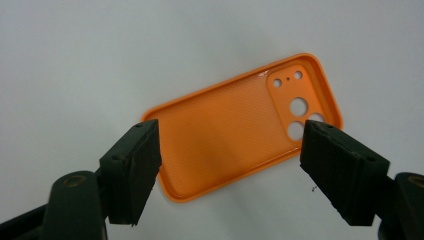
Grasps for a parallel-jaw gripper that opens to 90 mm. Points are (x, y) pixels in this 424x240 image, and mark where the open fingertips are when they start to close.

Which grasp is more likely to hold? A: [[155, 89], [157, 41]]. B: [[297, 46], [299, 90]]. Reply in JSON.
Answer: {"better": "B", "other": "misses"}

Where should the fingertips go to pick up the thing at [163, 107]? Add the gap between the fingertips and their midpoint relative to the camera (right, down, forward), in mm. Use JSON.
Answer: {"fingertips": [[247, 55], [247, 97]], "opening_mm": 35, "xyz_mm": [30, -37, 181]}

